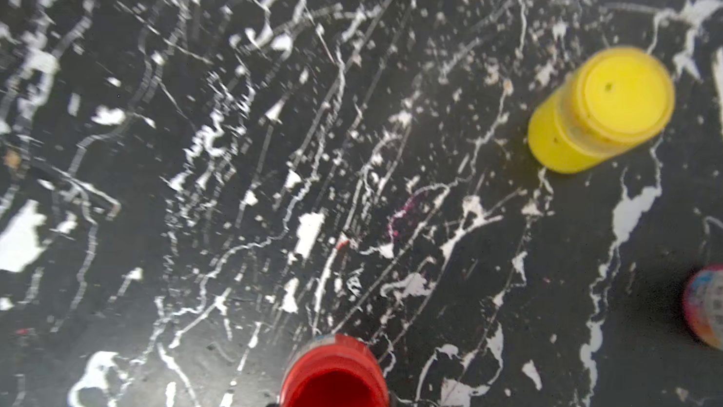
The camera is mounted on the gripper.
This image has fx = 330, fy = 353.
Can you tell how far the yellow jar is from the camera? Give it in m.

0.11 metres

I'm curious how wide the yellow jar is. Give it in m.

0.03 metres

